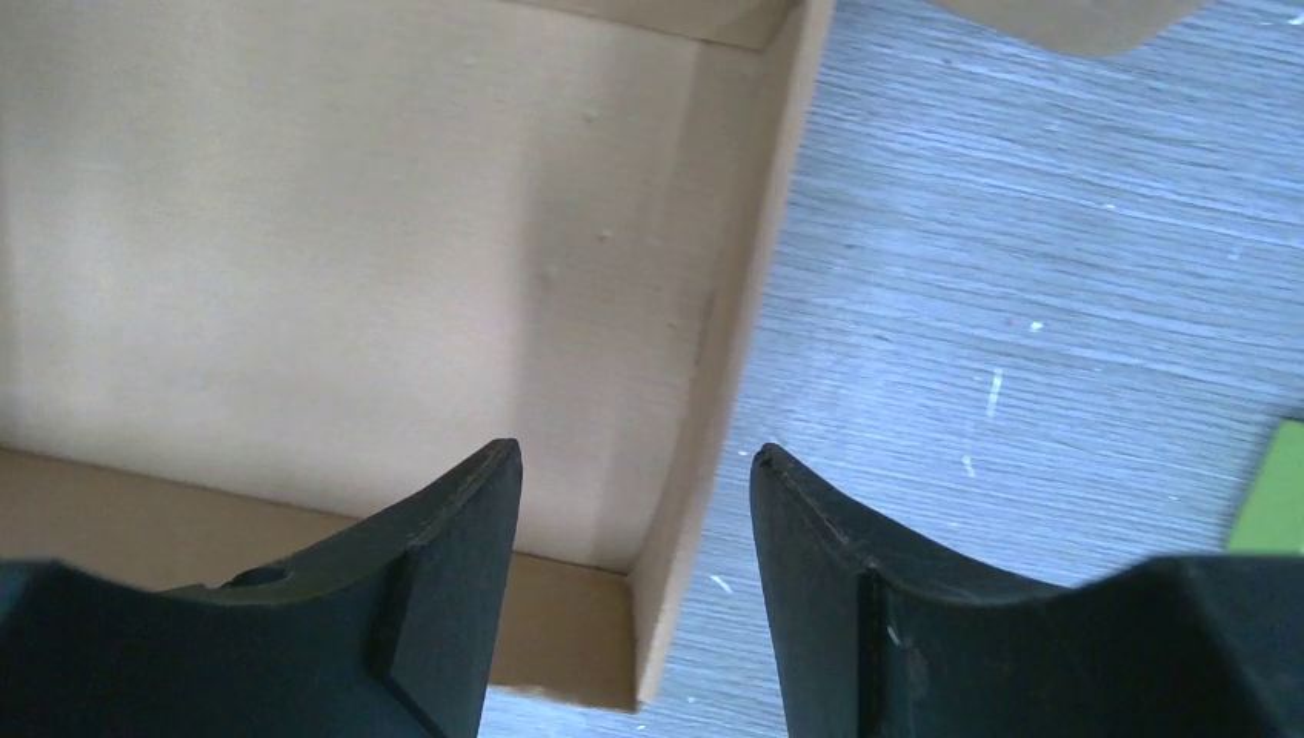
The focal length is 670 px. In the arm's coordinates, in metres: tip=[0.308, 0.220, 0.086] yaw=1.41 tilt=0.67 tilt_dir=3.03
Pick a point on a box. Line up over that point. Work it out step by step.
Box: at (391, 222)
Spot straight below the gripper: (642, 385)
Gap right in the image ≈ -0.080 m
Gap up in the image ≈ 0.053 m
Image right, in the arm's axes = (cos(yaw), sin(yaw)) = (cos(1.41), sin(1.41)) = (0.160, 0.987)
Image up, in the arm's axes = (-sin(yaw), cos(yaw)) = (-0.987, 0.160)
Move = gap right · image right + gap up · image up = -0.080 · (0.160, 0.987) + 0.053 · (-0.987, 0.160) = (-0.065, -0.070) m
Goal = tip + move = (0.308, 0.220) + (-0.065, -0.070) = (0.243, 0.150) m
Length of the move = √((-0.065)² + (-0.070)²) = 0.096 m
Lined up already (within 0.02 m)? 0.096 ≥ 0.02, so no
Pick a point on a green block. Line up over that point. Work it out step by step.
Green block: at (1269, 523)
Spot straight below the gripper: (642, 385)
Gap right in the image ≈ 0.215 m
Gap up in the image ≈ -0.047 m
Image right, in the arm's axes = (cos(yaw), sin(yaw)) = (cos(1.41), sin(1.41)) = (0.160, 0.987)
Image up, in the arm's axes = (-sin(yaw), cos(yaw)) = (-0.987, 0.160)
Move = gap right · image right + gap up · image up = 0.215 · (0.160, 0.987) + (-0.047) · (-0.987, 0.160) = (0.081, 0.205) m
Goal = tip + move = (0.308, 0.220) + (0.081, 0.205) = (0.389, 0.425) m
Length of the move = √(0.081² + 0.205²) = 0.220 m
Lined up already (within 0.02 m)? 0.220 ≥ 0.02, so no
